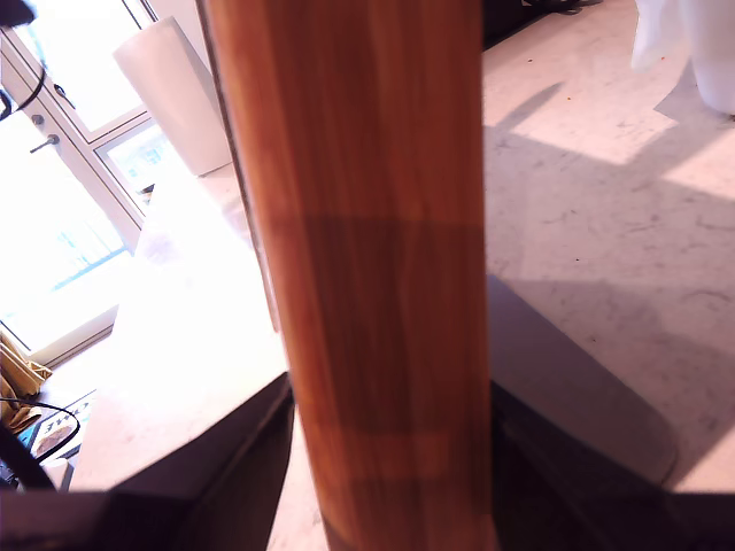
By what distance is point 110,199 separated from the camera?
262.3 cm

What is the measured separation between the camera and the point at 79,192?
8.388ft

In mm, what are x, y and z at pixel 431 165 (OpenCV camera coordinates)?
(8, -16, 74)

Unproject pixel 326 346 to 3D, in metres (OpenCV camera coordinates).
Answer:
(-0.008, 0.011, 0.083)

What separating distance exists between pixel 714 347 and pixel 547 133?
24.6 centimetres

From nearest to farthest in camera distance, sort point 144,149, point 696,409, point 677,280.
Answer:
point 696,409 → point 677,280 → point 144,149

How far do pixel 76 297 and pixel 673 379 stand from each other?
3011 millimetres

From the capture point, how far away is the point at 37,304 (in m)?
2.64

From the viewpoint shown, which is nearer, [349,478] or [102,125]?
[349,478]

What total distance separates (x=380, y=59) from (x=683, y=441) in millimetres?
162

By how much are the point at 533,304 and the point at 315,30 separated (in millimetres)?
208

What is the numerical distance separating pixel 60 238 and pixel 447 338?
2957mm

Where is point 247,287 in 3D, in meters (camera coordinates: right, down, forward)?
(-0.101, 0.009, 0.415)

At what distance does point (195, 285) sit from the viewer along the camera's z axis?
0.47 meters

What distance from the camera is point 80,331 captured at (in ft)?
8.93

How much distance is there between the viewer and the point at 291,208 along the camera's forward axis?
74mm

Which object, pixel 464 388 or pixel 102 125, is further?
pixel 102 125

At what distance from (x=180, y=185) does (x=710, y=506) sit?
2.959ft

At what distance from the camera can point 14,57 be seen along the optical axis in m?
2.27

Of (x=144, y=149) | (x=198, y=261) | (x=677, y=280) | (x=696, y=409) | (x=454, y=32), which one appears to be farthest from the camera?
(x=144, y=149)

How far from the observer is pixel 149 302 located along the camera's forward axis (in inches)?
18.91

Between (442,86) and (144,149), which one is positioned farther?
(144,149)

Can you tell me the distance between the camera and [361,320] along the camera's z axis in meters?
0.08
